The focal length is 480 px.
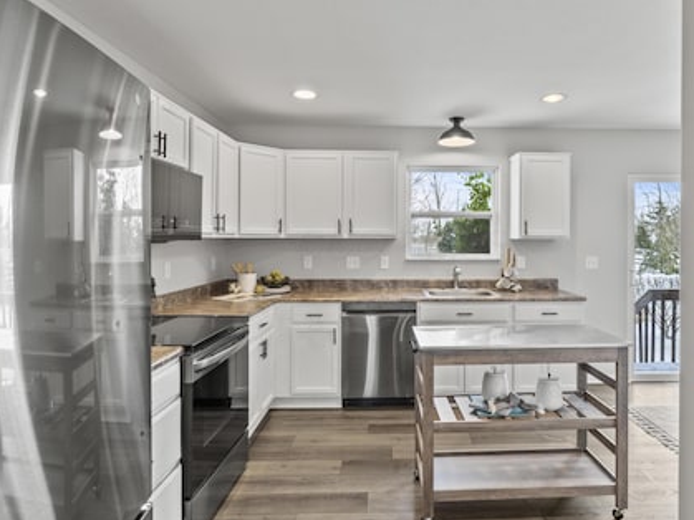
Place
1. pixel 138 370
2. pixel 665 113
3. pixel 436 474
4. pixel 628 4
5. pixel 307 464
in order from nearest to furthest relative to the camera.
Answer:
pixel 138 370, pixel 628 4, pixel 436 474, pixel 307 464, pixel 665 113

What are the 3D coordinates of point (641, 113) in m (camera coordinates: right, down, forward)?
(2.55, -1.27, 3.80)

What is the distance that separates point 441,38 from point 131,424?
2277 mm

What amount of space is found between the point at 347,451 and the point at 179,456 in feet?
4.21

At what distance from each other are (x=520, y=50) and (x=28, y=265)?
2.61 metres

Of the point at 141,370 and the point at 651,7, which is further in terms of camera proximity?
the point at 651,7

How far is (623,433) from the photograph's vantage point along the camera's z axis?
85.8 inches

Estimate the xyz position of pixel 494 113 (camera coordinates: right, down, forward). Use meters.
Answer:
(1.28, -1.27, 3.95)

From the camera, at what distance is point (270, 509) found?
2496mm

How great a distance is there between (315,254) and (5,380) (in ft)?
12.6

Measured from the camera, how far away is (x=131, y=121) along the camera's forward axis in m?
1.26

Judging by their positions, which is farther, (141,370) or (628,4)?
(628,4)

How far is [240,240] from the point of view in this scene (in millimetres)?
4668

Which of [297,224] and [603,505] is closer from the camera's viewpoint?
[603,505]

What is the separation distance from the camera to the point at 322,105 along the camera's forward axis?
152 inches

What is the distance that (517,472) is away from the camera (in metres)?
2.36

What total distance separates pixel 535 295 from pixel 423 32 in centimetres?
250

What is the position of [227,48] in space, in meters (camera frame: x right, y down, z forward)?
(-0.66, -1.21, 2.78)

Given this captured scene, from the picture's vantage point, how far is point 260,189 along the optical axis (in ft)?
13.8

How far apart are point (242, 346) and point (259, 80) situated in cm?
178

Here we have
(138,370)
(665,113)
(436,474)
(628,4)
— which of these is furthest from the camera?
(665,113)

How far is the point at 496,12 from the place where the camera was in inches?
85.4

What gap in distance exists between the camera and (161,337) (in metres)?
2.34
